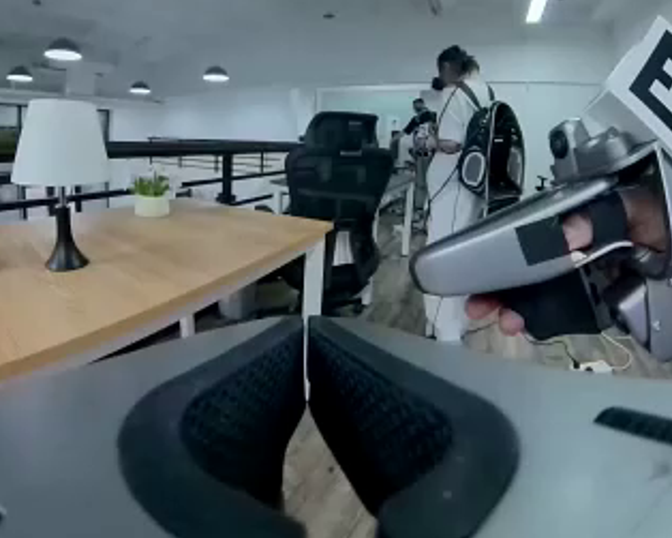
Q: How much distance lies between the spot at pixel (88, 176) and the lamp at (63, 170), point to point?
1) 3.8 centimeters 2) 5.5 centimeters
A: 2
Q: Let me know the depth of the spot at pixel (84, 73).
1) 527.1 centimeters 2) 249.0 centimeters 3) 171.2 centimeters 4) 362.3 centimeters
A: 1
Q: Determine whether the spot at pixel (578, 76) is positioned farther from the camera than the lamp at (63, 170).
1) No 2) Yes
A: 2
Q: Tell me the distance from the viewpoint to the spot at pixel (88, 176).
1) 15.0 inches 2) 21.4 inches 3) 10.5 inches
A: 2
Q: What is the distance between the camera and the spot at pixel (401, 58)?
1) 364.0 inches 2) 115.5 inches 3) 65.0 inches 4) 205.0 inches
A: 4
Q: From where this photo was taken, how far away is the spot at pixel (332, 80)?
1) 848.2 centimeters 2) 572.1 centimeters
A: 2
